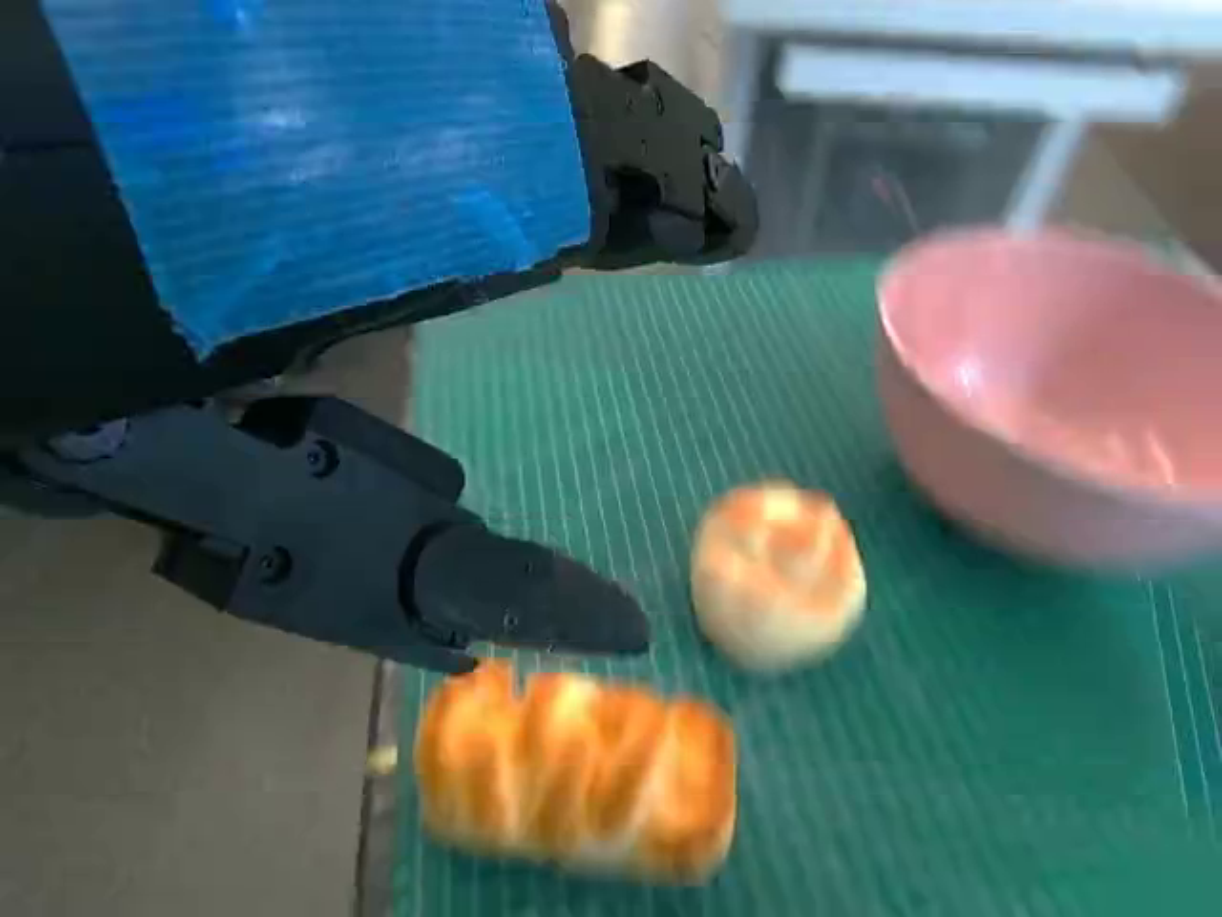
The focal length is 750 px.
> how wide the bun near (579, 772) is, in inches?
2.4 in.
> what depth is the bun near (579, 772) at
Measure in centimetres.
24.4 cm.
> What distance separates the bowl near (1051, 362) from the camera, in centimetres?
42.6 cm.
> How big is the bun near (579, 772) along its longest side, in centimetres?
10.8 cm.
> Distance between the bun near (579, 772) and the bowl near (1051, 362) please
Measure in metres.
0.357 m.
